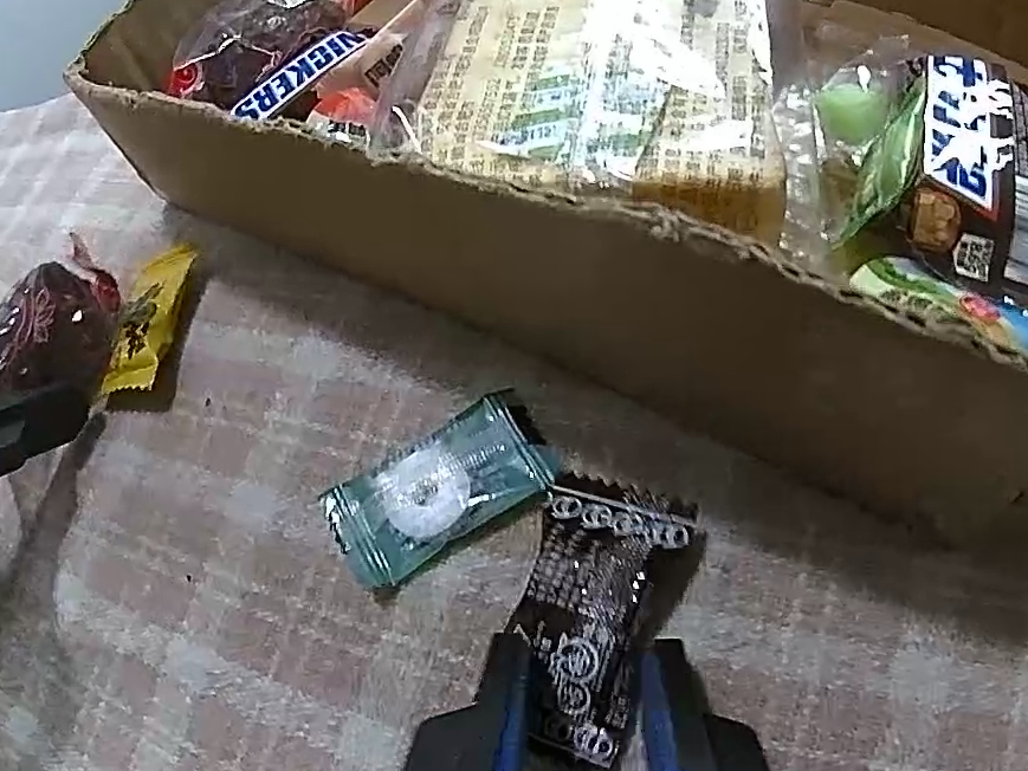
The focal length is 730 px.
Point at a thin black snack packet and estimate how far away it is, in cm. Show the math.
Location: (609, 541)
Opposite edges: (543, 744), (631, 488)
Size in pixels = sqrt((631 - 543)^2 + (744 - 488)^2) = 271 px
Physical size ≈ 5.0 cm
Distance = focal length * physical size / size in pixels = 730 * 5.0 / 271 = 13.5 cm
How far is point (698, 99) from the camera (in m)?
0.128
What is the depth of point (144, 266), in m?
0.190
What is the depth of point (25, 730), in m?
0.139
